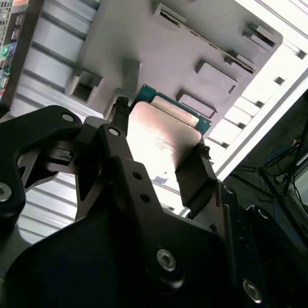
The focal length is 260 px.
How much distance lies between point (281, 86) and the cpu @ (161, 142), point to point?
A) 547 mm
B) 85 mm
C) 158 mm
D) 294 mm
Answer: D
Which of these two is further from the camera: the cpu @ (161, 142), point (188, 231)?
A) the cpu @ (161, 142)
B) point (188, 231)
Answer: A
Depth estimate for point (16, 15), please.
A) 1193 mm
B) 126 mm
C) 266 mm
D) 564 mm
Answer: C
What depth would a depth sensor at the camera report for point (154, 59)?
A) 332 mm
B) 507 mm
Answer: A
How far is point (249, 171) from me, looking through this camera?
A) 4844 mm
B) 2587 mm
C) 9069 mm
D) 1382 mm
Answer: D
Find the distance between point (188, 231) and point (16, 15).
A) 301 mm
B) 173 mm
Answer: A
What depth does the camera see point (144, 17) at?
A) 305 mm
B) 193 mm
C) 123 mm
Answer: A
